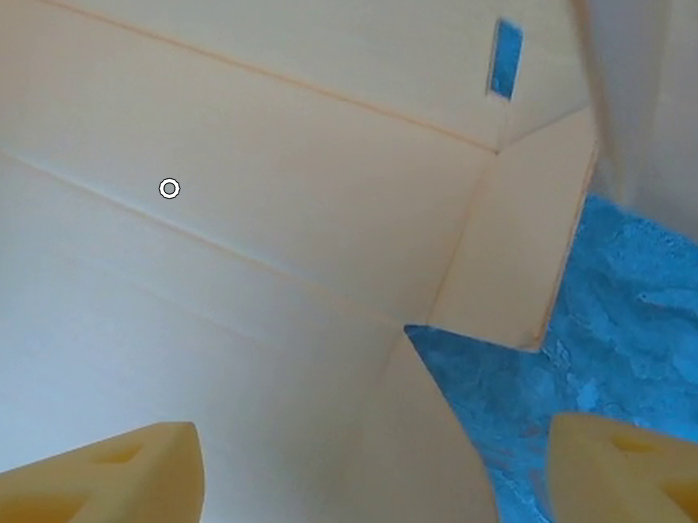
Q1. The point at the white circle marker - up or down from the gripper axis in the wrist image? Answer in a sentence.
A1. The gripper should go up.

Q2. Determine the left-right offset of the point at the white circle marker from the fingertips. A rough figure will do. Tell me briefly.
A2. 5 cm left, more or less.

